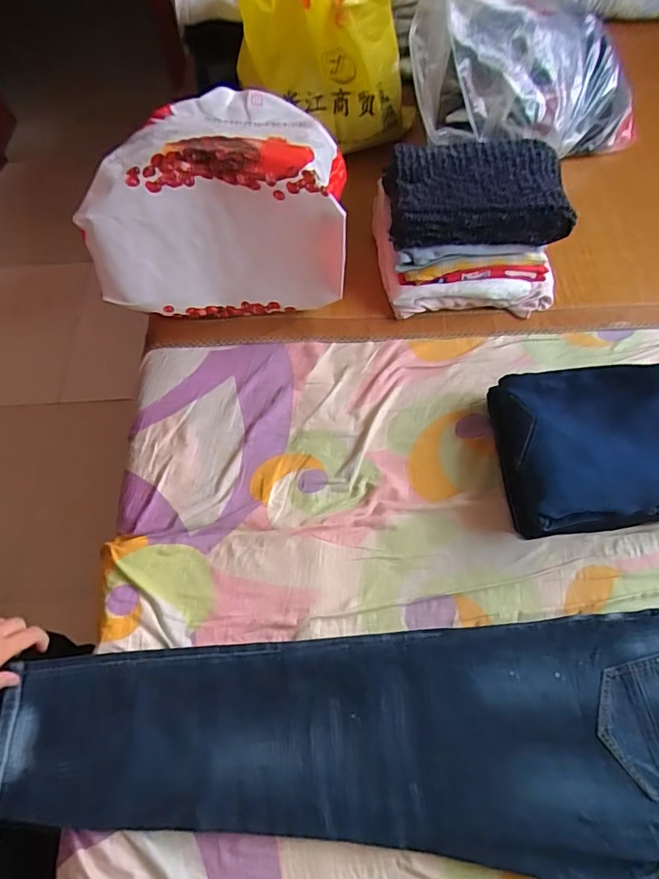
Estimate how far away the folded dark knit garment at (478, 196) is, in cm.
86.4
